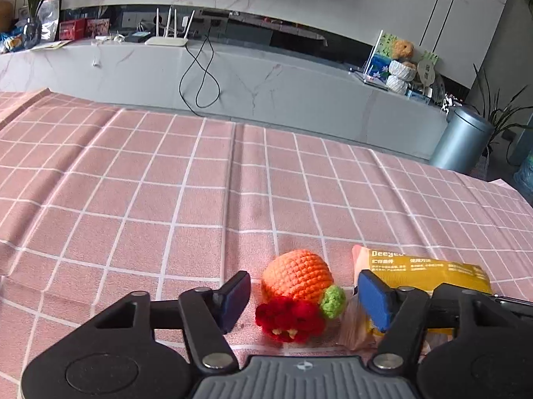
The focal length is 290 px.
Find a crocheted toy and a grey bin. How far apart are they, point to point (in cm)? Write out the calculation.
Crocheted toy: pixel (299, 292), depth ≈ 14.2 cm
Grey bin: pixel (465, 138), depth ≈ 127.2 cm
Offset across the image ≈ 90.5 cm
Depth offset = 127.2 − 14.2 = 113.0 cm
Distance = √(offset across the image² + depth offset²) = √(90.5² + 113.0²) = 144.8 cm
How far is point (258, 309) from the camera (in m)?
0.14
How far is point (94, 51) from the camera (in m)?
0.93
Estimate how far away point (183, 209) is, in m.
0.21
